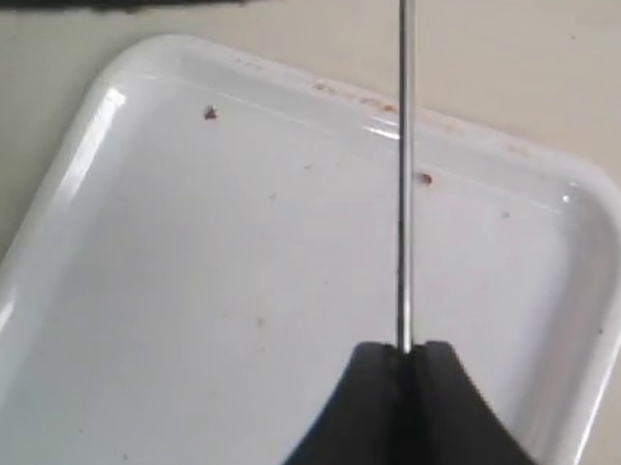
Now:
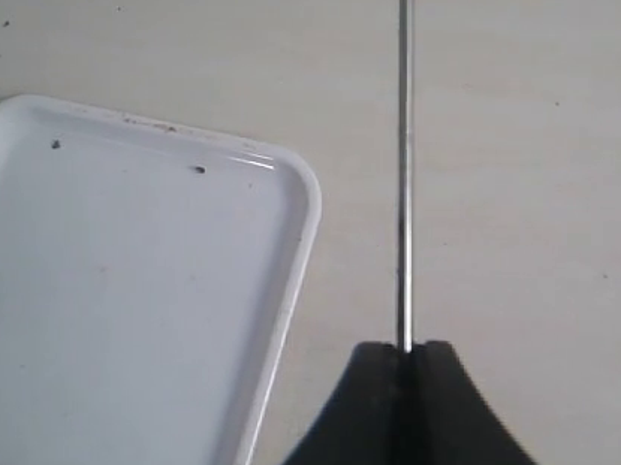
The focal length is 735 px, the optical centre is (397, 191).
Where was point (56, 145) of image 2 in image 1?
[210, 115]
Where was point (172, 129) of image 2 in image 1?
[391, 108]
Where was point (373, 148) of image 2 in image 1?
out of view
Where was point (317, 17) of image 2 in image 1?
out of view
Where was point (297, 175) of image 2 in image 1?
[603, 215]
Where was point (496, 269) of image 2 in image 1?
out of view
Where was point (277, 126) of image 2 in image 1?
[561, 120]
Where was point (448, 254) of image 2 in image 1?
out of view
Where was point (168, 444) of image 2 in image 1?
out of view
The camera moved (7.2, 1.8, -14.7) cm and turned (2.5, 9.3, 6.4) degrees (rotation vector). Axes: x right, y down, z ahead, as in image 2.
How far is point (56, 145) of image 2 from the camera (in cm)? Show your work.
In image 1: (210, 115)
Lens distortion: small
Corrected for the turn = (210, 115) rotated by (-2.5, -9.3, -6.4) degrees = (71, 173)
Parallax in y = 173 − 145 = 28 px
Pixels from centre = 173 − 191 = -18 px
Depth = (focal length × move down − pixels from centre × move ahead) ÷ parallax = (735 × 1.8 − (-18) × (-14.7)) ÷ 28 = (1323 − 264.6) ÷ 28 = 1058.4 ÷ 28 = 37.8 cm
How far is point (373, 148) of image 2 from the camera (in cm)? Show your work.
In image 1: out of view, so can't triangulate
Depth ≈ 36.4 cm
